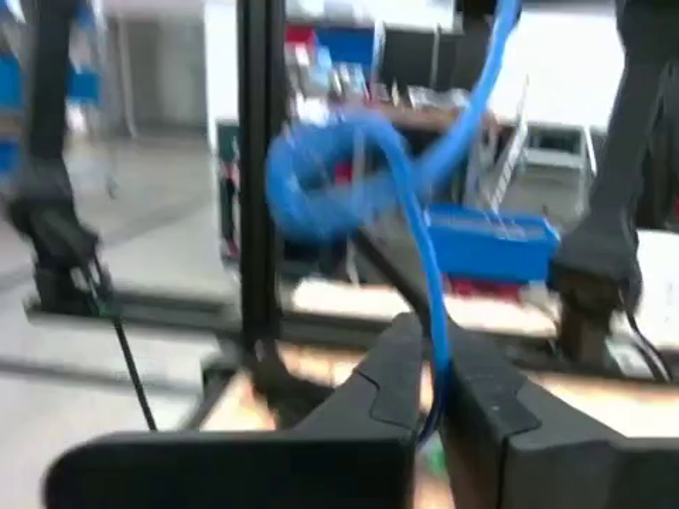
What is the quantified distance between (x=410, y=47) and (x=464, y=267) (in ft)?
7.839

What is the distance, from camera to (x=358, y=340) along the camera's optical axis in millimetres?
516

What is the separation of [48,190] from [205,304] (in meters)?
0.205

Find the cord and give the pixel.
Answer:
(437, 307)

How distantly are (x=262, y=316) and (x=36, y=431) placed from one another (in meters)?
1.344

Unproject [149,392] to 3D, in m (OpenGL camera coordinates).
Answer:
(-0.659, -0.481, -1.654)

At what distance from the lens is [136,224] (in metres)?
3.509

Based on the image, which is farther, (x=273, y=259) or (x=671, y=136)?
(x=671, y=136)

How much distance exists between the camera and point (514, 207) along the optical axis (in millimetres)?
4369

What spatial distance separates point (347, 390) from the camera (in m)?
0.069

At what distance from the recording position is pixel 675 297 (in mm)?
1411

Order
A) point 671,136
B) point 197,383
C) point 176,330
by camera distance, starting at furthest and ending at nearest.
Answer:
point 671,136
point 197,383
point 176,330

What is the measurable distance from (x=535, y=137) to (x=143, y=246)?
3.754 meters

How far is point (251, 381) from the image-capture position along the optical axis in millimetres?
448

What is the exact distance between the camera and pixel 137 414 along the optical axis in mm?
1542

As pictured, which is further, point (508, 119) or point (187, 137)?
point (187, 137)

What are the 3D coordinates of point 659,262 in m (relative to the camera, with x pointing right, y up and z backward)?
(1.054, -0.025, -1.406)

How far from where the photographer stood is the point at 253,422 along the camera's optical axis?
1.320ft
